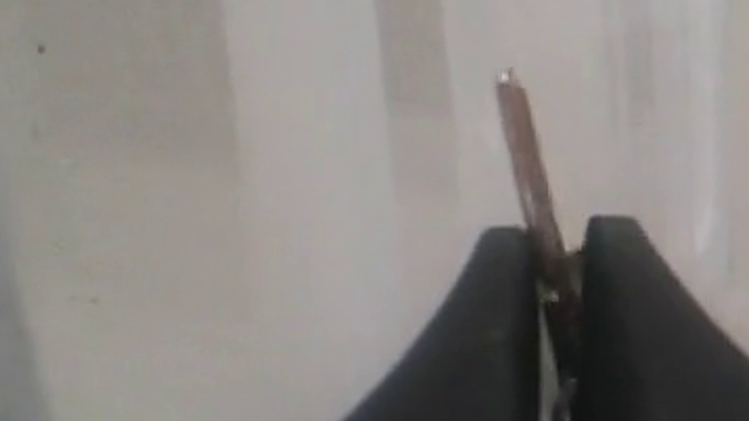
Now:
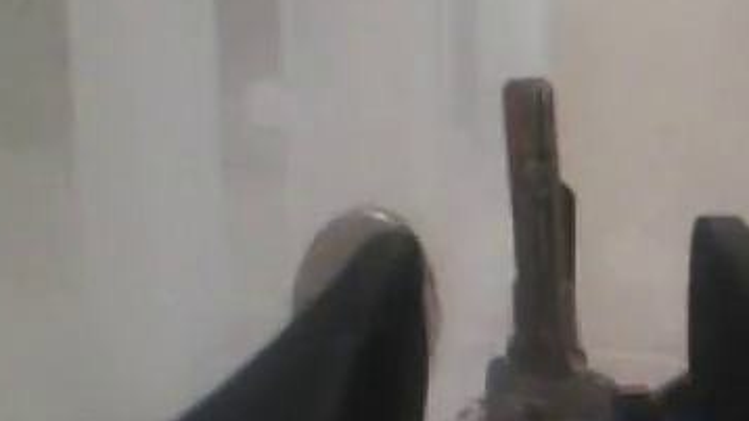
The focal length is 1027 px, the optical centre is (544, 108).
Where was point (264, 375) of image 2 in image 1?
on the gripper
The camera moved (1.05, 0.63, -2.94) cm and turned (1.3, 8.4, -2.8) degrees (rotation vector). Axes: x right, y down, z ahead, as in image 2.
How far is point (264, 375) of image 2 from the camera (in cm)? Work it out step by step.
Match in image 1: it moves with the camera, so can't triangulate
Estimated depth ≈ 9.1 cm
